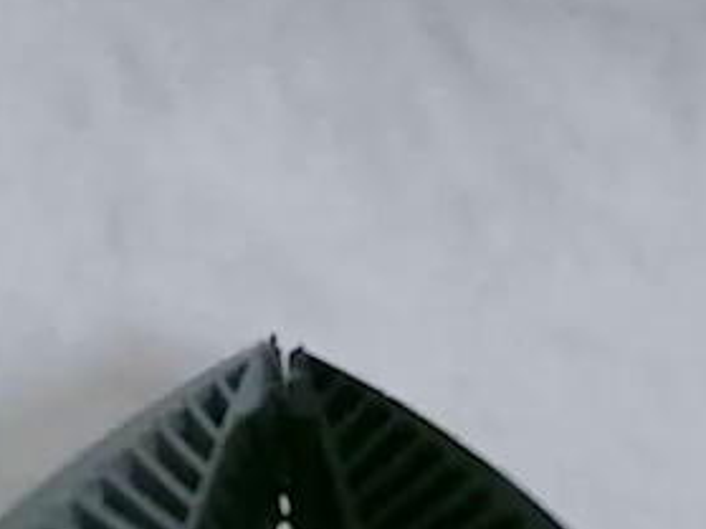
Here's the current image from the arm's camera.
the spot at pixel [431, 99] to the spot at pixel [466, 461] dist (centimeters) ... 5.3
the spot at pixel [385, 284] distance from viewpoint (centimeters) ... 14.2
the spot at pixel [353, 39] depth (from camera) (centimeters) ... 14.6
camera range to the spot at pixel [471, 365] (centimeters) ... 14.0
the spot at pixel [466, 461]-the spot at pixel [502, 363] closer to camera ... spot at pixel [466, 461]
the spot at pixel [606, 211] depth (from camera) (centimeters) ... 14.0
